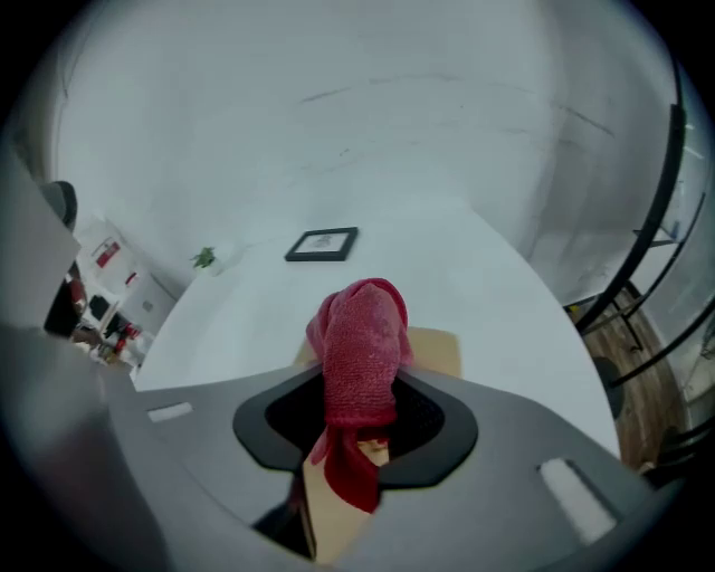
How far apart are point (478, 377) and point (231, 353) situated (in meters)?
0.34

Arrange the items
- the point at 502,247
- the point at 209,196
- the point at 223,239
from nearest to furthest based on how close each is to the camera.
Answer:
the point at 502,247, the point at 209,196, the point at 223,239

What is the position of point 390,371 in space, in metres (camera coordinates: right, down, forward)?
(0.016, 0.046, 0.079)

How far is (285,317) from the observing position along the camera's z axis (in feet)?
0.84

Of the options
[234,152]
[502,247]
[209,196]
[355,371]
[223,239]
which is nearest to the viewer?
[355,371]

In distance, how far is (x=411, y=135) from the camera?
0.929 feet

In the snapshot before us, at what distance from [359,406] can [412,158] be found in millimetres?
432

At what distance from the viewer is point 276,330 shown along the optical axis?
242 millimetres

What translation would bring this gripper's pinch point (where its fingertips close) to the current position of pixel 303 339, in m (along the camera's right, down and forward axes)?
(-0.070, 0.027, 0.115)

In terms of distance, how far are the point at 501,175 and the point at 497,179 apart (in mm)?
13

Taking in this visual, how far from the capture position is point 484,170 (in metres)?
0.31

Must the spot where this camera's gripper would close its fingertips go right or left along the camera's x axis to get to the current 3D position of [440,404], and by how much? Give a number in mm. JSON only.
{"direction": "right", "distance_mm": 40}

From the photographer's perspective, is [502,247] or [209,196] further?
[209,196]

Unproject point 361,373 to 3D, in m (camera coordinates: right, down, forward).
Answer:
(0.001, 0.045, 0.076)

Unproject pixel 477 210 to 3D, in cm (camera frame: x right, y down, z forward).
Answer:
(32.1, -19.2, 38.1)

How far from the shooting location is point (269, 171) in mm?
342

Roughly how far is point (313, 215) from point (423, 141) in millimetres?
319

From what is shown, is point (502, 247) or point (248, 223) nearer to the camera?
point (502, 247)

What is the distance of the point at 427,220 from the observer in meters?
0.37

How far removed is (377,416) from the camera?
0.225ft

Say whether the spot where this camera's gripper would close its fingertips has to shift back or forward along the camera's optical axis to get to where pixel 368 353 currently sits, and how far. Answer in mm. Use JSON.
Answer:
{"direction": "back", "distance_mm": 26}

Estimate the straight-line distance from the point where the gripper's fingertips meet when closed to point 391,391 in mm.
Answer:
38

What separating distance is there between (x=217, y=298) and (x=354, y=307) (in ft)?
1.39

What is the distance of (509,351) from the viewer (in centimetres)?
14.6

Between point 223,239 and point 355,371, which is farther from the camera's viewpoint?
point 223,239

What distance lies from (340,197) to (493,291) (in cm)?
37.4

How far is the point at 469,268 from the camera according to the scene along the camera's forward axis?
0.24 m
